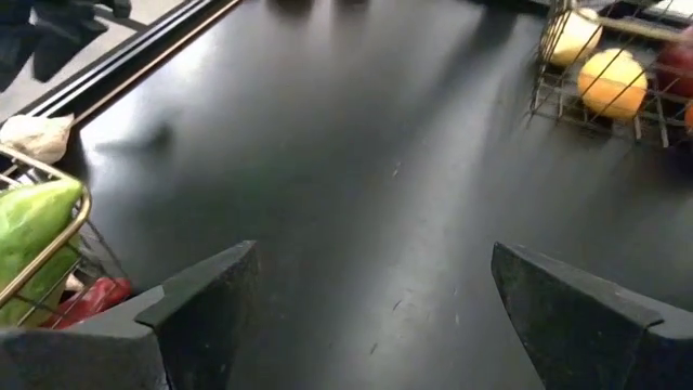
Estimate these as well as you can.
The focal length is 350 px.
Operator: Which has the larger depth value, the point at <425, 86> or the point at <465, 193>?
Robot: That's the point at <425, 86>.
Operator: How far does the point at <231, 322> lie from the point of view of this shot (m)? A rough figure will do.
Robot: I'd estimate 0.09 meters.
Operator: The point at <24, 117> and the point at <579, 107>: which is further from the camera?
Robot: The point at <579, 107>, I'd say.
Operator: From where this photo was taken, how far away is the point at <180, 26> (m)? A rough figure will do.
Robot: Around 0.45 meters.
Operator: What distance is the point at <492, 313> from the camera at (m)? A rough figure will do.
Robot: Roughly 0.27 meters.
Operator: What's the 3D distance the point at <24, 117> to the point at <425, 86> (m)? A rough figure will do.
Robot: Straight line: 0.41 meters.
